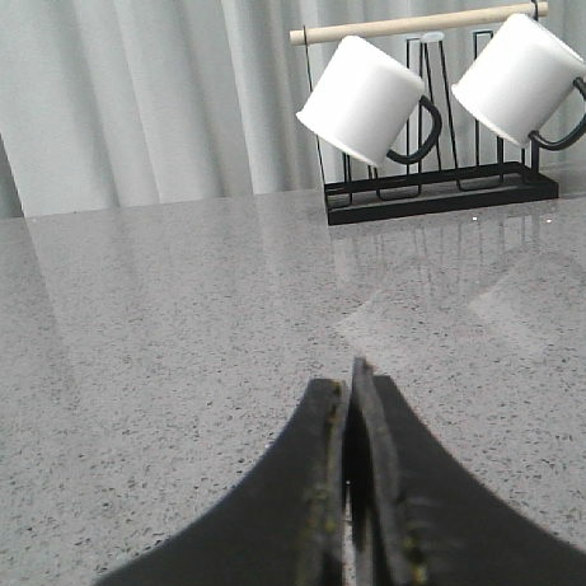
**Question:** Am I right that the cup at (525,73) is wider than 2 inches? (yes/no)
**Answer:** yes

